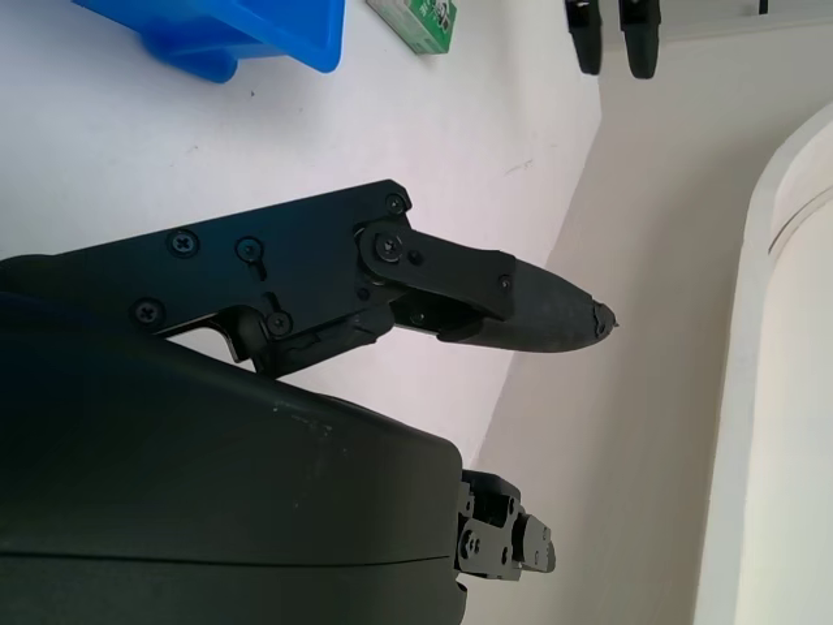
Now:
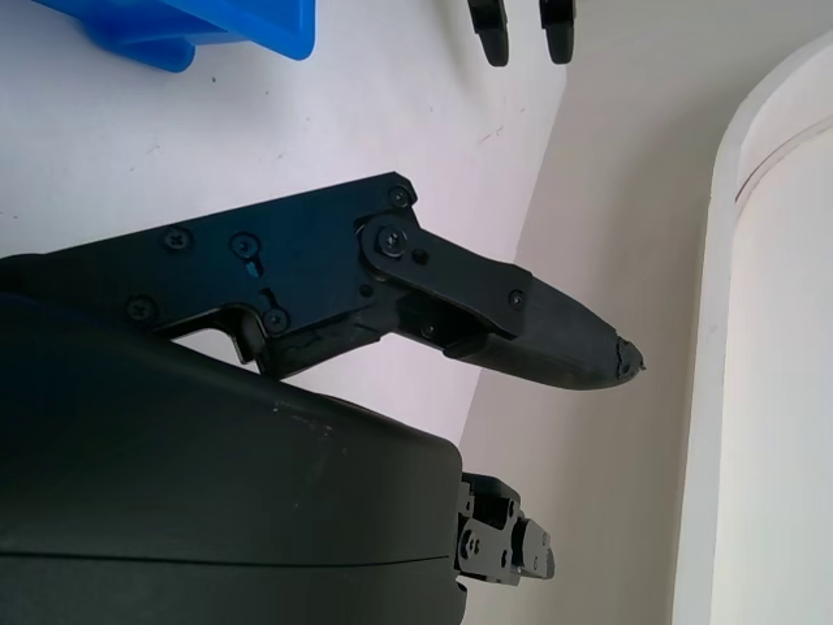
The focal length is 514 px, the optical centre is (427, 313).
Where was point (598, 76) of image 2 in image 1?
[635, 118]
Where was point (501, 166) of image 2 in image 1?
[530, 196]
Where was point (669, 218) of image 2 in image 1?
[702, 259]
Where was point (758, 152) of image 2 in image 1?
[796, 198]
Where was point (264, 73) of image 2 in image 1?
[302, 90]
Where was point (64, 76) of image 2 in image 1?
[121, 80]
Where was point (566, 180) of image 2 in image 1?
[599, 217]
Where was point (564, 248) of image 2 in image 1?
[593, 284]
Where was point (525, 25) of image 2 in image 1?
[559, 64]
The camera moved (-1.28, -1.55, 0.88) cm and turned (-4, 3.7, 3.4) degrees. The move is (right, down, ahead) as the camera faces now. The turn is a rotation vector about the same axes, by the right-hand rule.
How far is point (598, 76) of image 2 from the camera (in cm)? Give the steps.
In image 1: (635, 118)
Lens distortion: small
Without the rotation = (635, 118) rotated by (4, -3.7, -3.4) degrees = (590, 70)
Parallax in x = 590 − 598 = -8 px, too small to triangulate
Estimated depth ≈ 109.5 cm
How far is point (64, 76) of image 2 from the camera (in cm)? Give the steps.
In image 1: (121, 80)
Lens distortion: small
Without the rotation = (121, 80) rotated by (4, -3.7, -3.4) degrees = (47, 45)
Parallax in y = 45 − 76 = -31 px
Pixels from centre = 45 − 313 = -268 px
Depth = (focal length × move down − pixels from centre × move ahead) ÷ parallax = (514 × (-1.55) − (-268) × 0.88) ÷ (-31) = (-796.7 − (-235.84)) ÷ (-31) = -560.86 ÷ (-31) = 18.1 cm
